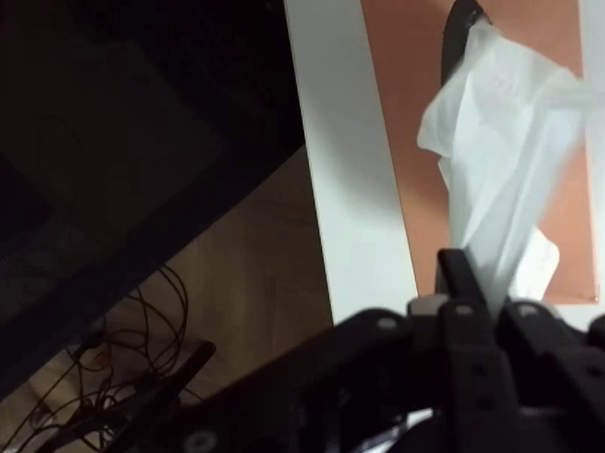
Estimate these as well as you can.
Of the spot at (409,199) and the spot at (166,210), the spot at (166,210) is lower.
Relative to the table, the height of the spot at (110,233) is 88mm.
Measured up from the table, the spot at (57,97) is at 39mm.
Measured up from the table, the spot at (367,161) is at 0mm.
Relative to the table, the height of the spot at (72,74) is 18mm.
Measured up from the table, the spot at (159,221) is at 55mm.
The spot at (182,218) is 42mm above the table.
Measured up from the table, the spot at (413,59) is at 123mm.
